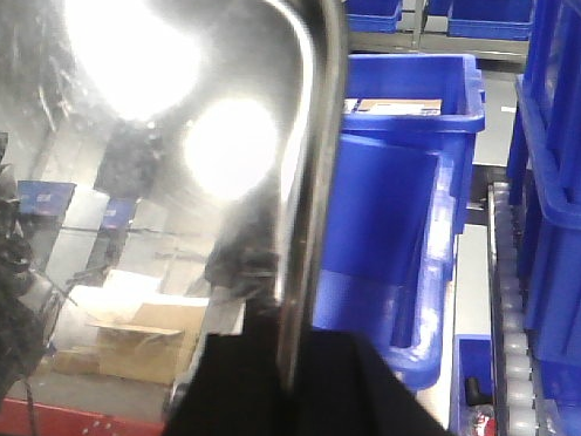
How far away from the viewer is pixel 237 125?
16.3 cm

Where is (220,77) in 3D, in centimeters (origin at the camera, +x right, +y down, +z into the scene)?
(-2.0, -4.0, 16.5)

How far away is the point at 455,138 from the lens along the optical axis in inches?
23.16

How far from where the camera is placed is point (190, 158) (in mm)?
171

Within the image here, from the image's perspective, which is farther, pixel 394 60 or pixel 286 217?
pixel 394 60

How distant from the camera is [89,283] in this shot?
18.8cm

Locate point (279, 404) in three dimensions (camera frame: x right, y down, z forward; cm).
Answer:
(-0.2, 3.2, 9.9)

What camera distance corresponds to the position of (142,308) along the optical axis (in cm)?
18.1

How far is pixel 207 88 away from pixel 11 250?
3.48 inches

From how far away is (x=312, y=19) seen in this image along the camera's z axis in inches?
6.23

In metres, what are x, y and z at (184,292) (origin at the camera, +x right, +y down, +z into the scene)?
(-0.031, 0.022, 0.171)

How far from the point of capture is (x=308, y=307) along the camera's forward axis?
12.2cm

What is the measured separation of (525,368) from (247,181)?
1.608 feet

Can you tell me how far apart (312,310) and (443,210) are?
457mm

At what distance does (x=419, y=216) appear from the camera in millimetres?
664

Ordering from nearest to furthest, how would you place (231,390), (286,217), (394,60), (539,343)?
(231,390) < (286,217) < (539,343) < (394,60)

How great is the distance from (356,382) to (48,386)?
4.92 inches

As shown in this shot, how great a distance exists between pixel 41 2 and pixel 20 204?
0.07 m

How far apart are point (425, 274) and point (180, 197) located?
36.6cm

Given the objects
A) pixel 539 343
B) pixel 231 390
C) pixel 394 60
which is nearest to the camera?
pixel 231 390

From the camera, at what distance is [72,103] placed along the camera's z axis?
7.22 inches

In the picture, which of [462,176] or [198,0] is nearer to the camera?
[198,0]

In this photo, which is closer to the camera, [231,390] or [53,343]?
[231,390]
